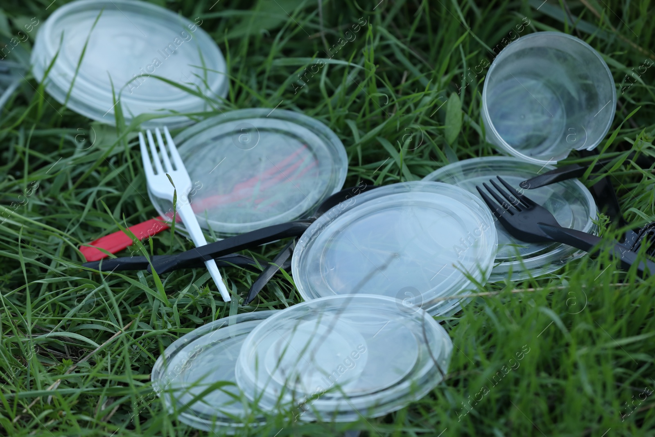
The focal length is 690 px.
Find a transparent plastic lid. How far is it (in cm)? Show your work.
Location: (344, 358)
Endpoints: (236, 367), (452, 348)
Size in pixels = √((452 − 236)² + (367 − 348)²) = 217 px
Real size ≈ 10.9 cm
Distance from the camera = focal length × real size ÷ size in pixels = 690 × 10.9 ÷ 217 = 34.7 cm
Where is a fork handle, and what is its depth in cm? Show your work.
Location: (201, 242)
Endpoints: (180, 197), (227, 301)
Size in pixels = √((227 − 180)² + (301 − 197)²) = 114 px
Real size ≈ 6.9 cm
Distance from the camera = focal length × real size ÷ size in pixels = 690 × 6.9 ÷ 114 = 41.8 cm
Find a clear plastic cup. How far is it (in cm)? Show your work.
Location: (547, 98)
Endpoints: (484, 125), (609, 70)
Size in pixels = √((609 − 484)² + (125 − 70)²) = 137 px
Real size ≈ 8.7 cm
Distance from the camera = focal length × real size ÷ size in pixels = 690 × 8.7 ÷ 137 = 43.8 cm
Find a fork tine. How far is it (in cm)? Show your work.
Location: (145, 158)
Endpoints: (139, 132), (150, 178)
Size in pixels = √((150 − 139)² + (178 − 132)²) = 47 px
Real size ≈ 3.1 cm
Distance from the camera = focal length × real size ÷ size in pixels = 690 × 3.1 ÷ 47 = 45.5 cm
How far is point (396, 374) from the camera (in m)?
0.339
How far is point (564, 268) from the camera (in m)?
0.388
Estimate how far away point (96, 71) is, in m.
0.511
